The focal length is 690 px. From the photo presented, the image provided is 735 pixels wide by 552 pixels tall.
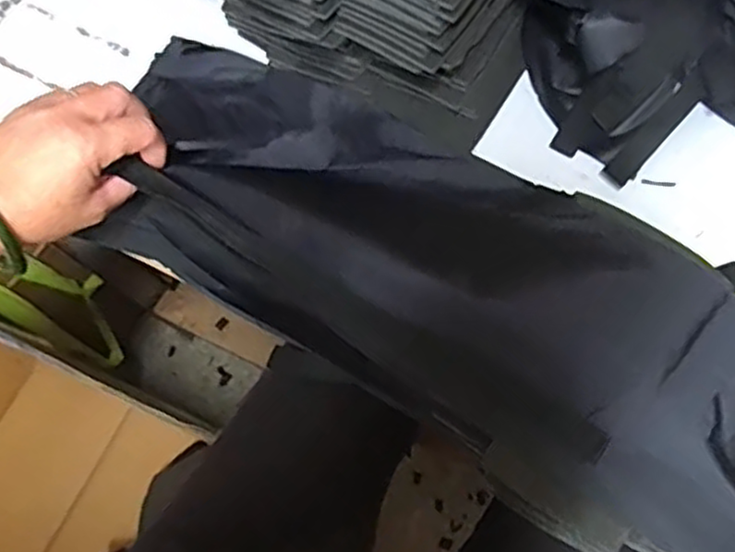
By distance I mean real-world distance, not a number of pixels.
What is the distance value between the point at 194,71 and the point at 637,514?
457 mm

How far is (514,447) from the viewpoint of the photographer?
1.327 feet

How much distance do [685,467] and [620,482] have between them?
4.1cm

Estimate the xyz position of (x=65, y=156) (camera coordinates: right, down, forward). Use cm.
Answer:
(-17.1, -6.8, 43.9)

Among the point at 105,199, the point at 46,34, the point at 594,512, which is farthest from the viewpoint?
the point at 46,34

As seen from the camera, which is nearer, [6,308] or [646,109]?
[646,109]

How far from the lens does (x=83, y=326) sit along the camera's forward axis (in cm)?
111.0

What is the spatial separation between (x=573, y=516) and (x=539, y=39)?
14.78 inches

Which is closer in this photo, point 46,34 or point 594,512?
point 594,512

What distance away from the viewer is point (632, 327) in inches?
16.60

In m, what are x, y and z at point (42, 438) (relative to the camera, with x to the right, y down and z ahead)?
(-0.534, 0.278, 1.248)

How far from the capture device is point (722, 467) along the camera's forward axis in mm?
386

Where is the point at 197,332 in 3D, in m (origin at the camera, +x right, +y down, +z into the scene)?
(-0.252, 0.089, 1.109)

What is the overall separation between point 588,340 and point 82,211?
0.324m

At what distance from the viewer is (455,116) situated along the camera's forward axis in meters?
0.544

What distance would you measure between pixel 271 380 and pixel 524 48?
342 millimetres

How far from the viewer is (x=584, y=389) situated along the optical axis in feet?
1.350

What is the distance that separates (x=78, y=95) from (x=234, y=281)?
0.486 feet

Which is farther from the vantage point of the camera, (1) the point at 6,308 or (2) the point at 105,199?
(1) the point at 6,308

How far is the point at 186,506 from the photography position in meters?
0.564

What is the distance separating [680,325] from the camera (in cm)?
41.8

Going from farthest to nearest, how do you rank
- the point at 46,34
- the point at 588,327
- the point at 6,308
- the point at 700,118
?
the point at 6,308, the point at 46,34, the point at 700,118, the point at 588,327

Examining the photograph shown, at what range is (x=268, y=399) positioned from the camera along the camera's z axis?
1.908 ft
